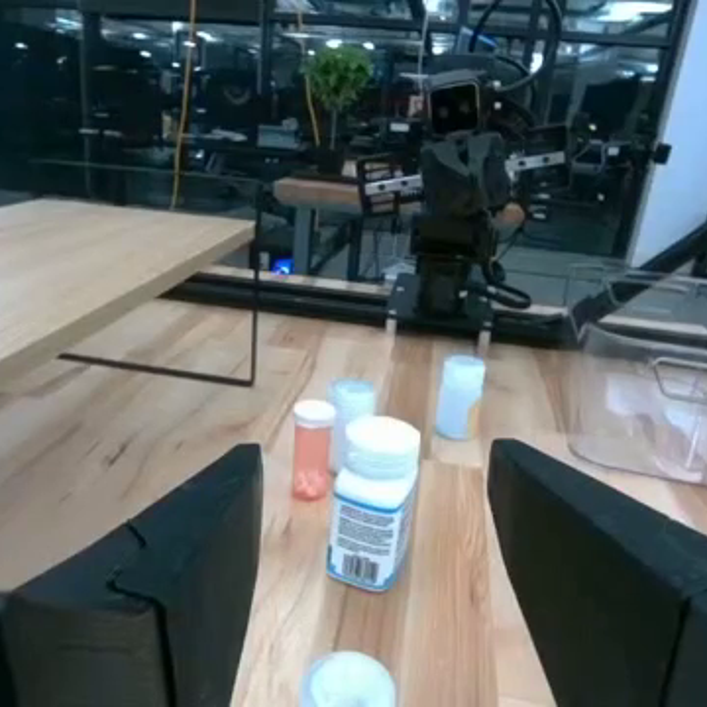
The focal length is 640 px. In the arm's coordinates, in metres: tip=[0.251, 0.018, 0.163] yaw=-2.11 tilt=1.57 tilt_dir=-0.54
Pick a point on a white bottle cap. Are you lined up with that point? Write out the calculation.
White bottle cap: at (346, 680)
Spot straight below the gripper: below the image
Error right in the image ≈ 0.010 m
Error up in the image ≈ 0.065 m
Image right, in the arm's axes = (cos(yaw), sin(yaw)) = (cos(-2.11), sin(-2.11)) = (-0.513, -0.858)
Image up, in the arm's axes = (-sin(yaw), cos(yaw)) = (0.858, -0.513)
Move = error right × image right + error up × image up = 0.010 × (-0.513, -0.858) + 0.065 × (0.858, -0.513) = (0.051, -0.042) m
Target = tip + move = (0.251, 0.018) + (0.051, -0.042) = (0.302, -0.024) m
Length of the move = √(0.051² + (-0.042)²) = 0.066 m
Lined up (within 0.02 m)? 0.066 ≥ 0.02, so no
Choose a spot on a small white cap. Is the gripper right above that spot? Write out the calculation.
Small white cap: at (313, 411)
Spot straight below the gripper: below the image
Error right in the image ≈ -0.004 m
Error up in the image ≈ 0.266 m
Image right, in the arm's axes = (cos(yaw), sin(yaw)) = (cos(-2.11), sin(-2.11)) = (-0.513, -0.858)
Image up, in the arm's axes = (-sin(yaw), cos(yaw)) = (0.858, -0.513)
Move = error right × image right + error up × image up = -0.004 × (-0.513, -0.858) + 0.266 × (0.858, -0.513) = (0.230, -0.133) m
Target = tip + move = (0.251, 0.018) + (0.230, -0.133) = (0.481, -0.115) m
Length of the move = √(0.230² + (-0.133)²) = 0.266 m
Lined up (within 0.02 m)? 0.266 ≥ 0.02, so no
